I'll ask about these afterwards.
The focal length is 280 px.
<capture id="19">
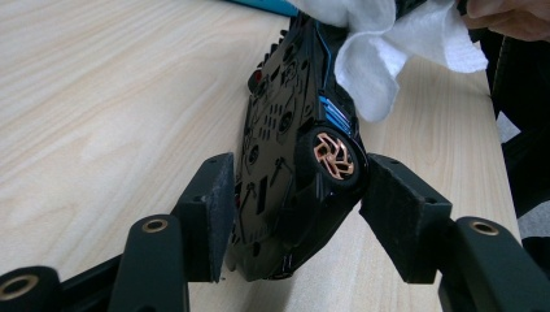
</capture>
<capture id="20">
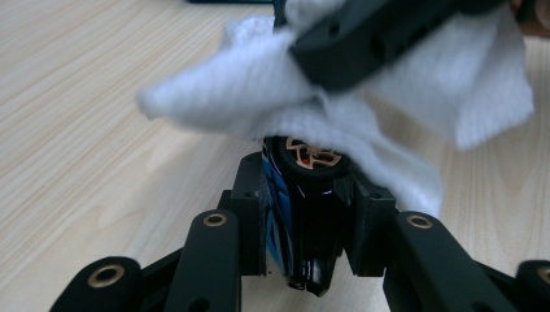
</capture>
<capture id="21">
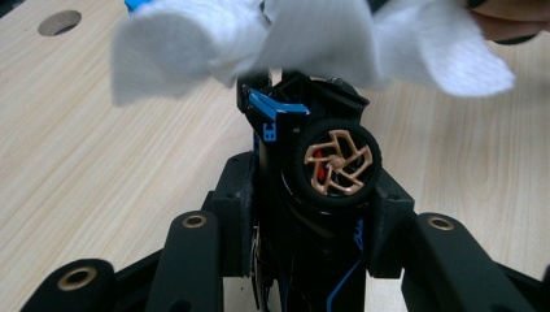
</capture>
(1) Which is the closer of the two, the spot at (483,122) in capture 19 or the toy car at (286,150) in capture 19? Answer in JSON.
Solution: {"result": "toy car at (286,150) in capture 19"}
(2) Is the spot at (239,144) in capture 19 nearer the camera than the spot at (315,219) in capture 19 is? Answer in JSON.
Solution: {"result": false}
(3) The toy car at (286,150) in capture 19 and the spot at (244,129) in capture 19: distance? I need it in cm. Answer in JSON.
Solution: {"result_cm": 7.8}
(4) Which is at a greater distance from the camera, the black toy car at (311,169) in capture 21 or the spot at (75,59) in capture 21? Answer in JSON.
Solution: {"result": "spot at (75,59) in capture 21"}
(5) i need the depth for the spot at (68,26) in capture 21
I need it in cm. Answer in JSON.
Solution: {"result_cm": 32.7}
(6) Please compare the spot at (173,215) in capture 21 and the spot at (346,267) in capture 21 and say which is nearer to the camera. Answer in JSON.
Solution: {"result": "spot at (346,267) in capture 21"}
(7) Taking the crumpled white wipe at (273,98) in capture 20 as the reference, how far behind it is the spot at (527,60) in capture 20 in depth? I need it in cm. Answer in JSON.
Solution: {"result_cm": 13.6}
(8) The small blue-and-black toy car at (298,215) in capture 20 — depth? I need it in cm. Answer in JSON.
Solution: {"result_cm": 7.9}
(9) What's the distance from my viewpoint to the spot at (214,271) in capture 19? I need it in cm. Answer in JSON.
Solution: {"result_cm": 7.3}
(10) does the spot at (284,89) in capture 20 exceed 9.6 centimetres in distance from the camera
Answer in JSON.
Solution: {"result": false}
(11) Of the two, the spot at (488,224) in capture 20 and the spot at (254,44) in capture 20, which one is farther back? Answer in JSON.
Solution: {"result": "spot at (488,224) in capture 20"}
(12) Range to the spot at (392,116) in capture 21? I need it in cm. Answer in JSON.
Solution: {"result_cm": 22.2}
